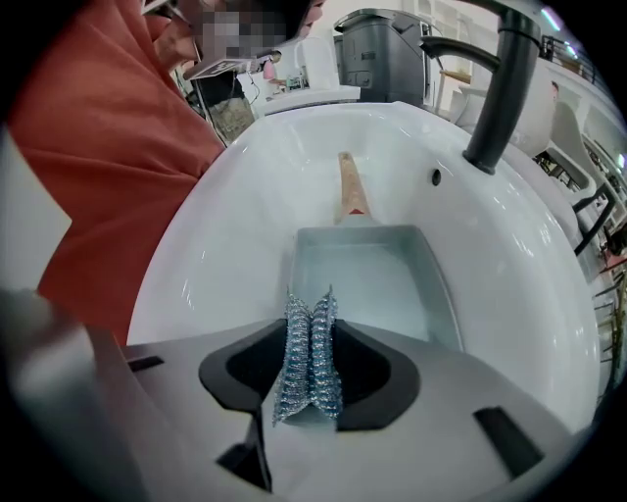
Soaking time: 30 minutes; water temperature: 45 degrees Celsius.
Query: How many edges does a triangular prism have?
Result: Nine edges
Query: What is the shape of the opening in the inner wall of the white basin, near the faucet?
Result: The opening is a small, round hole.
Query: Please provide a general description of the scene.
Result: A gripper holds shiny, silvery-blue textured material above a glossy white basin, in which a pan with a light brown handle rests. A black faucet stands at the right side of the basin, and a person in reddish-orange clothing is at the left. Part of an indoor space with chairs and a large dark bin is visible in the background.
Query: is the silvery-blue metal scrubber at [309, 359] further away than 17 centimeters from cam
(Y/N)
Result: N.
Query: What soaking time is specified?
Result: 30 minutes
